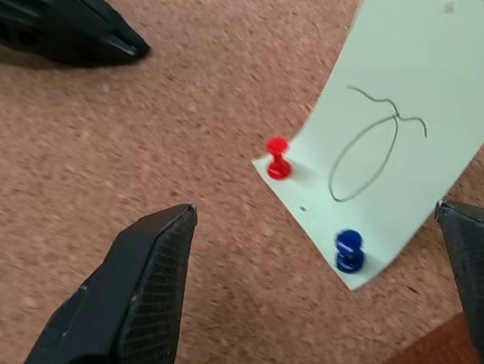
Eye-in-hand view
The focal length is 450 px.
What depth does the camera see the blue pushpin at (349, 248) at?
A. 5 cm
B. 48 cm
C. 11 cm
D. 23 cm
Answer:
C.
What depth does the camera see the spot at pixel (233, 362) at?
A. 10 cm
B. 20 cm
C. 37 cm
Answer:
A.
What depth does the camera see the green note at (429, 99) at?
A. 11 cm
B. 5 cm
Answer:
A.
What depth does the camera see the red pushpin at (279, 156) at?
A. 20 cm
B. 13 cm
Answer:
B.
